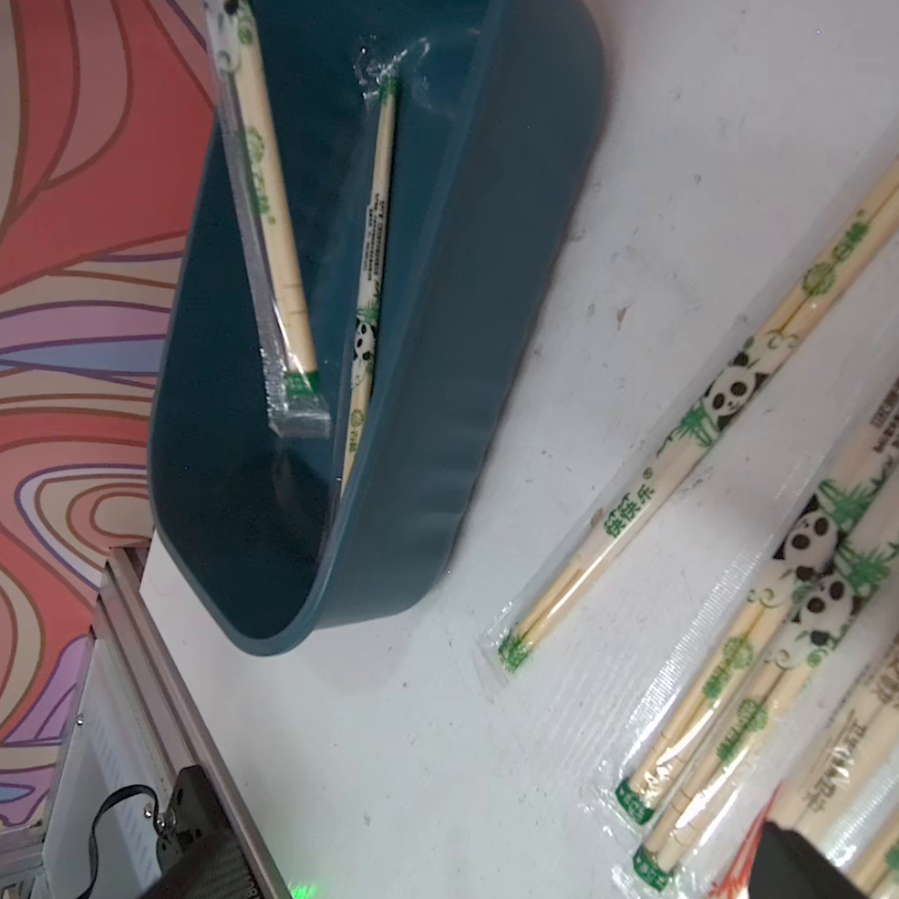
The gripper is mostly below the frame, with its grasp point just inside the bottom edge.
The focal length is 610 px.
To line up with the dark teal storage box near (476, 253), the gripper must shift left.
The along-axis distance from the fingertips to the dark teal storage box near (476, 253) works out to 13.5 centimetres.
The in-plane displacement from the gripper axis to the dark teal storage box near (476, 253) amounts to 1.1 centimetres to the left and 7.2 centimetres up.
